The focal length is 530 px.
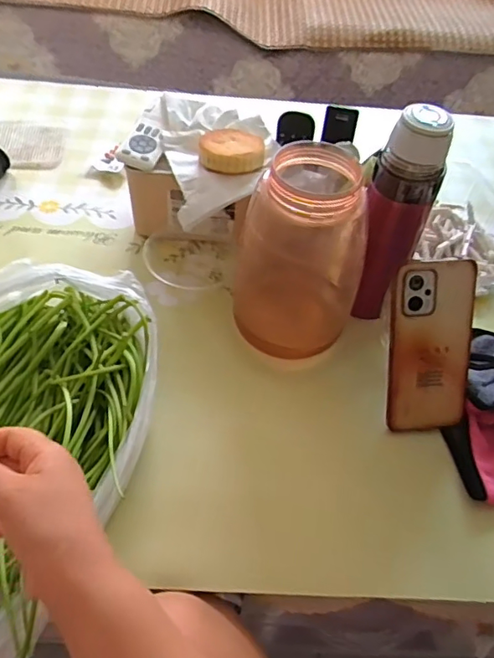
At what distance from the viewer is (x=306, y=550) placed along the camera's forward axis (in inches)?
18.23

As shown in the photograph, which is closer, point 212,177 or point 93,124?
point 212,177

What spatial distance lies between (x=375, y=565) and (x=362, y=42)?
1240mm

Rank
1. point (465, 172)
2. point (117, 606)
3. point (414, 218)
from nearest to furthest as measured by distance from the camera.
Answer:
1. point (117, 606)
2. point (414, 218)
3. point (465, 172)

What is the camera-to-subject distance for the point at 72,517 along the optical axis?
1.059 feet

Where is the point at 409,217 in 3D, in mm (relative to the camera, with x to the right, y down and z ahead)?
(163, -112, 532)

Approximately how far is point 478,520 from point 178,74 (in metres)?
1.200

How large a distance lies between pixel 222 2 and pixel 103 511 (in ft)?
4.275

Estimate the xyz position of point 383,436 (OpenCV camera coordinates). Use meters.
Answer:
(0.133, 0.105, 0.515)

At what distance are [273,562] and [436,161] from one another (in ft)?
1.245

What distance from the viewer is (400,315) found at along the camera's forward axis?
478mm

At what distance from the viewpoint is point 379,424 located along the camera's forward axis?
519mm

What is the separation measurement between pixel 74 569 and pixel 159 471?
201 mm

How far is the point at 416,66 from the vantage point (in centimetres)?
131.3

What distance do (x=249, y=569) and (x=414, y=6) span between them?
4.991ft

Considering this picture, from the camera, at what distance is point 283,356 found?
58.7cm

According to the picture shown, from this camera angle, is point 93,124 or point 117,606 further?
point 93,124

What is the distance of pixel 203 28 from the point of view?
125.7cm

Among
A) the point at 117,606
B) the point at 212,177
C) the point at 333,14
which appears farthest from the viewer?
the point at 333,14

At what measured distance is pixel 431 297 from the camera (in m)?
0.476

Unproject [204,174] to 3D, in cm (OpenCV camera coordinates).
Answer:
(-4.8, -17.5, 59.9)

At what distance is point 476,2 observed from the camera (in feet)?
4.745

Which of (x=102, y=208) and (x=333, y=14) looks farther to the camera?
(x=333, y=14)
